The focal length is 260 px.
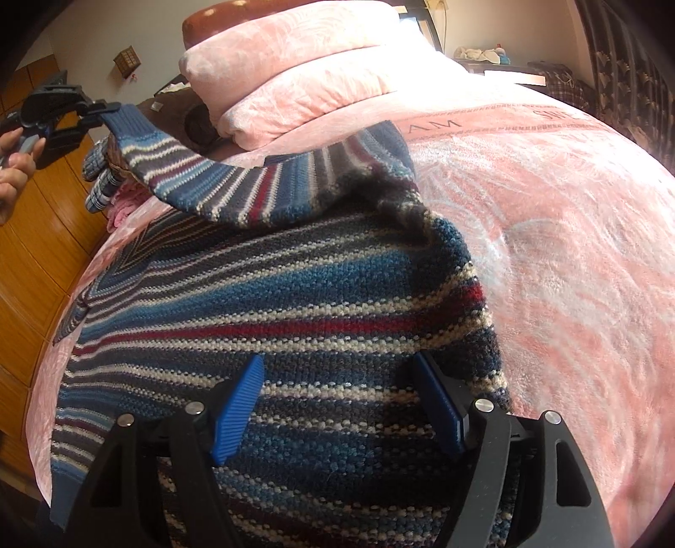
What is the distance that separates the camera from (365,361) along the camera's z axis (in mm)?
114

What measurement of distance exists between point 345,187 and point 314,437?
16.1 centimetres

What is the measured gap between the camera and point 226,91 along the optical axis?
1.393 feet

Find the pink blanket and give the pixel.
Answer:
(569, 236)

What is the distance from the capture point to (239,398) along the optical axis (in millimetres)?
86

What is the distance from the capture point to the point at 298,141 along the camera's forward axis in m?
0.420

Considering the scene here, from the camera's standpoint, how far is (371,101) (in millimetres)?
504

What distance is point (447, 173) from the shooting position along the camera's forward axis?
0.674 feet

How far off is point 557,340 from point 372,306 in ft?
0.323

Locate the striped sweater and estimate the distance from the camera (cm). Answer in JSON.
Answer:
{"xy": [295, 303], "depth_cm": 15.0}

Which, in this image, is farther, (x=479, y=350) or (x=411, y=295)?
(x=411, y=295)

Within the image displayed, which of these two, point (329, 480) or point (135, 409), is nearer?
point (329, 480)

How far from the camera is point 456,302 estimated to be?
106 millimetres

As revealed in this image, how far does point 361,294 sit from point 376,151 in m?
0.136

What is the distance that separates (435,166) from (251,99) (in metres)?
0.479

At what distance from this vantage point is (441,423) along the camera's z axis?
72mm

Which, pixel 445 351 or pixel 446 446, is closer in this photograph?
pixel 446 446

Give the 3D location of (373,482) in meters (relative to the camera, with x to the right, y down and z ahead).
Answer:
(0.013, 0.075, 0.077)

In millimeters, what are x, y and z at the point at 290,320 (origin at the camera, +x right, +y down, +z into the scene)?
(-27, 19, 143)

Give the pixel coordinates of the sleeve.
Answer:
(202, 185)
